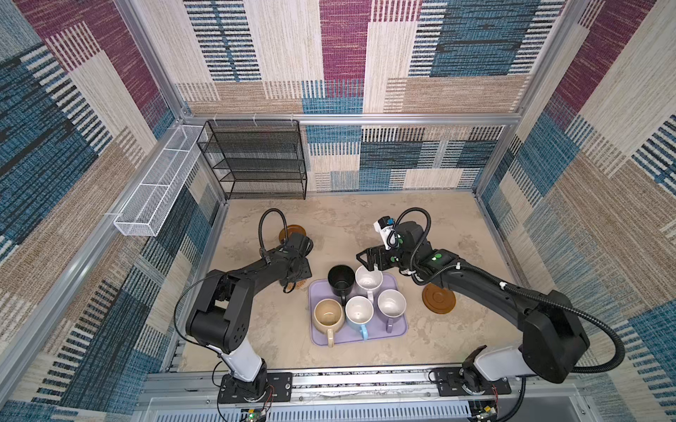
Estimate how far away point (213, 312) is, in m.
0.485
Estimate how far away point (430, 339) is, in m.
0.832
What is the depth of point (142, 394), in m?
0.754
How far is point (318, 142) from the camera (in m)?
1.068
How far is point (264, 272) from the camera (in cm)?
57.9
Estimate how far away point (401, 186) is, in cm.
125.5
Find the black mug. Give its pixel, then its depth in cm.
(340, 277), 89.3 cm
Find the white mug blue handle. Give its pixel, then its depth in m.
(359, 310), 0.870 m
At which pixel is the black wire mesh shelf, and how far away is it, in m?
(250, 159), 1.121 m
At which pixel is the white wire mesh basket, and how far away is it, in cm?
(144, 212), 71.4 cm
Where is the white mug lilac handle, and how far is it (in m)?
(391, 304), 0.881 m
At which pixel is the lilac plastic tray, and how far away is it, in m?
(358, 309), 0.871 m
